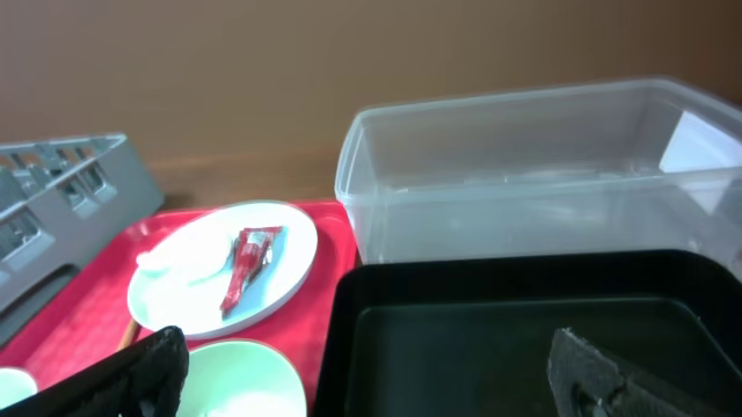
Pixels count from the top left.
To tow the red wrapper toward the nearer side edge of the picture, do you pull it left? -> yes
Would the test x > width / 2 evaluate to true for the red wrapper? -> no
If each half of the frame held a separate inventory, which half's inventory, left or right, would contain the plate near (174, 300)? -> left
